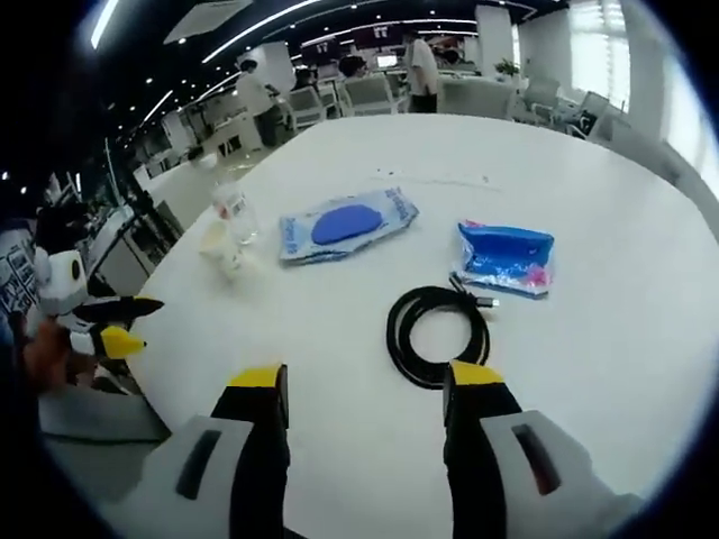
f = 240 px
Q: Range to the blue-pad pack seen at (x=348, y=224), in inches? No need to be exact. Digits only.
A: 14
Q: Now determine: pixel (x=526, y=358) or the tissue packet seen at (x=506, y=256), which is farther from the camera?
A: tissue packet seen at (x=506, y=256)
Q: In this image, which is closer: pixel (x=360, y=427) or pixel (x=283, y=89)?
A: pixel (x=360, y=427)
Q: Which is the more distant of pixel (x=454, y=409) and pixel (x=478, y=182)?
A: pixel (x=478, y=182)
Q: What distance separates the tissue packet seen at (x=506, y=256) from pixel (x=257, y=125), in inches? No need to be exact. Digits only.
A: 155
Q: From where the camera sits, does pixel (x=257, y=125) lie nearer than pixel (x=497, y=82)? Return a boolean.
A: False
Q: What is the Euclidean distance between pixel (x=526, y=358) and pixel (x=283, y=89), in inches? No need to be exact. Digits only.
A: 153
